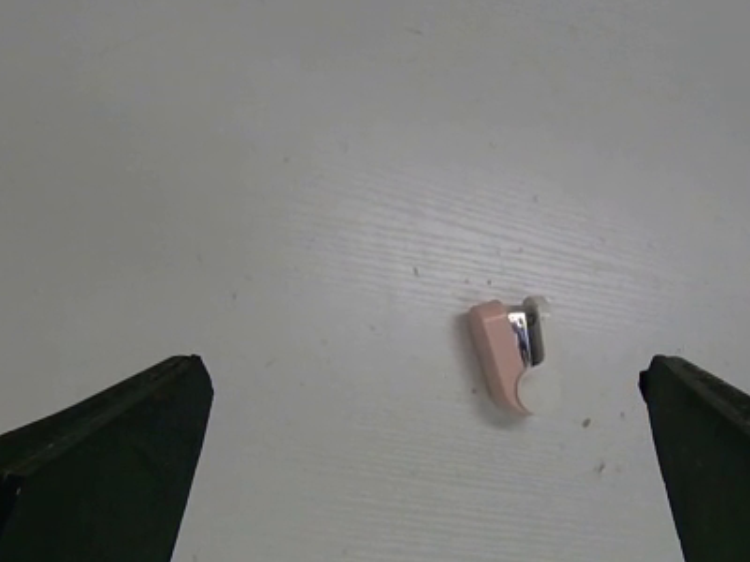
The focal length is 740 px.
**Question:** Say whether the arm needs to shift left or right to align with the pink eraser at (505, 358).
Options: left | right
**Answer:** right

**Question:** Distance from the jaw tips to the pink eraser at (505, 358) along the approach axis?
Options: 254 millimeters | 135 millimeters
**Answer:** 135 millimeters

